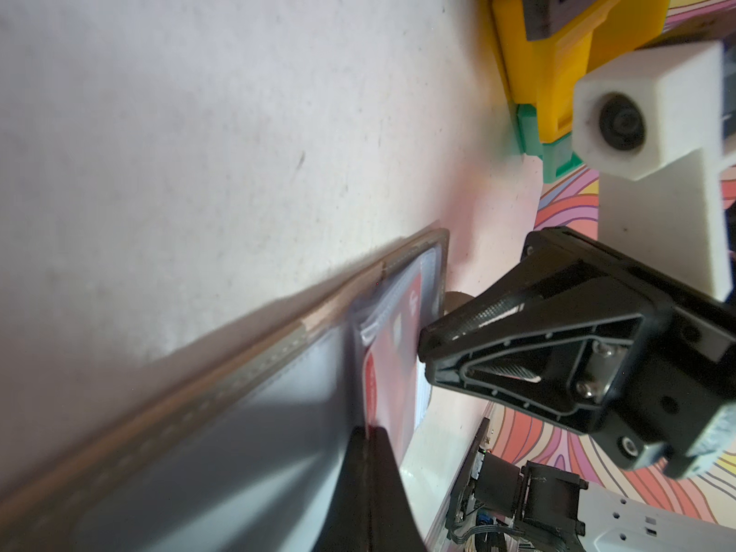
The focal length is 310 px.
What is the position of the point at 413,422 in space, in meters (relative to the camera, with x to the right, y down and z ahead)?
(0.021, 0.063, 0.142)

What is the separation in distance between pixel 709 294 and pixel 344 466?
0.145 meters

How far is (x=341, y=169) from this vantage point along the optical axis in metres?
0.074

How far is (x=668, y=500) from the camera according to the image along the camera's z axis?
0.582m

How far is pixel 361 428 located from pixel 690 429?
120 mm

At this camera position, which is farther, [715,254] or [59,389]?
[715,254]

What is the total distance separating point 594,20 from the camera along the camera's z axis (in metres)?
0.124

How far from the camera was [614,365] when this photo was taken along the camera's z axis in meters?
0.121

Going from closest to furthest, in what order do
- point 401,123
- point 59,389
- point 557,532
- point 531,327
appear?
point 59,389 < point 401,123 < point 531,327 < point 557,532

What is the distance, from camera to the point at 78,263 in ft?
0.128

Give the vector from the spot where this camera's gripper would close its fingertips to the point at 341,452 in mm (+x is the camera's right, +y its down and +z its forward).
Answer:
(-7, 2, 2)

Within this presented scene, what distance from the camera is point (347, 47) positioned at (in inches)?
2.61

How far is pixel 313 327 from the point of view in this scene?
0.249 feet

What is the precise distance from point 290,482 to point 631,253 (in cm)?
16.3

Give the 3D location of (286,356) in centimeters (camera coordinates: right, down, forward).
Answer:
(-1.8, 1.7, 7.0)

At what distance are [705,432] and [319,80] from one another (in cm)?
16.2

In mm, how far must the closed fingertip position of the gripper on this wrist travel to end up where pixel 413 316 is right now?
48

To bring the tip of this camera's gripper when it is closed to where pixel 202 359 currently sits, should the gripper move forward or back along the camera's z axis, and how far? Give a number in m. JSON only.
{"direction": "back", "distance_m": 0.038}

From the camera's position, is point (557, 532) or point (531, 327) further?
point (557, 532)

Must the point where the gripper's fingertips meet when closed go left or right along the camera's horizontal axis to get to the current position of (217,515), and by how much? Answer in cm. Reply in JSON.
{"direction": "left", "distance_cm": 2.9}

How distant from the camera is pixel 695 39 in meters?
0.088

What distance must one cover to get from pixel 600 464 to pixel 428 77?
822 mm

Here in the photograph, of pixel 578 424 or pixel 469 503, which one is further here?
pixel 469 503

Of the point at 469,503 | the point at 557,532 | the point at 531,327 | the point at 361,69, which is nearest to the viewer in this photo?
the point at 361,69

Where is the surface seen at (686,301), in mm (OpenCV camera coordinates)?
(121, 9, 118)

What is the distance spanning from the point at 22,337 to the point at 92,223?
0.57 inches

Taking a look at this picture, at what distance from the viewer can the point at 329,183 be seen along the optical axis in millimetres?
71
